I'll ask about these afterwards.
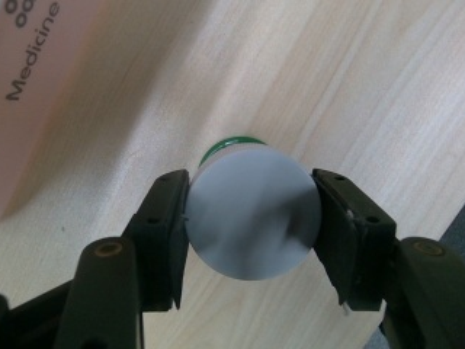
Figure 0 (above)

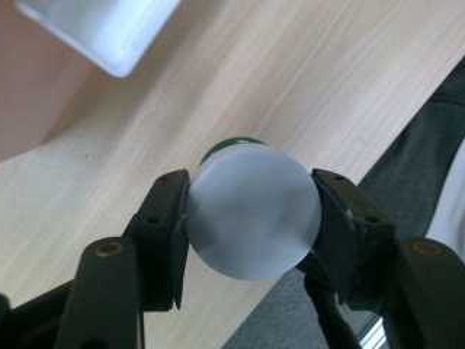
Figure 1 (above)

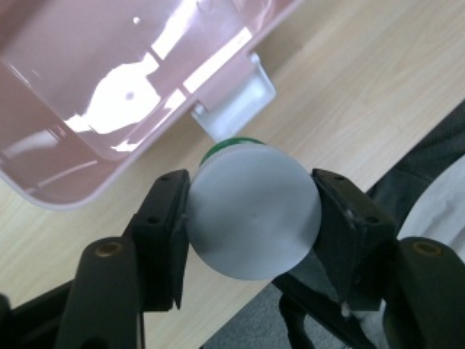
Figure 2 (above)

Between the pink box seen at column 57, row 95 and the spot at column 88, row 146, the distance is 0.047 m.
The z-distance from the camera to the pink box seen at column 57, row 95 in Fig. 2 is 0.254 m.
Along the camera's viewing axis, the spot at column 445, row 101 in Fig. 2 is 0.320 m out.
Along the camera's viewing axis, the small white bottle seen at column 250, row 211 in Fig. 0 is 0.087 m out.
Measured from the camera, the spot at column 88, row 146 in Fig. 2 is 0.265 m away.
